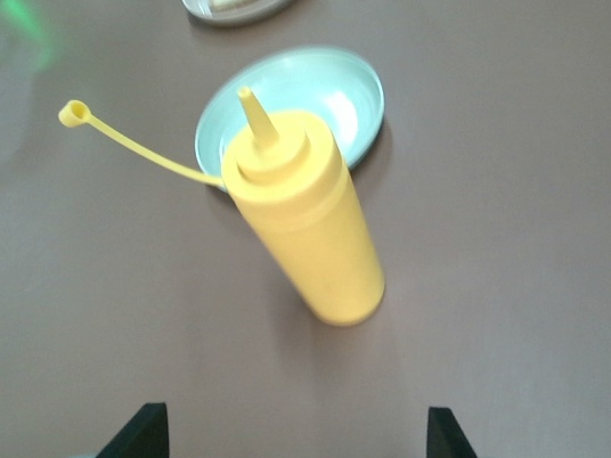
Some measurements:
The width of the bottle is 58 mm.
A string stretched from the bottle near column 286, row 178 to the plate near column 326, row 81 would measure 316 mm.
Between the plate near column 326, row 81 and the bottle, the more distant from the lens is the plate.
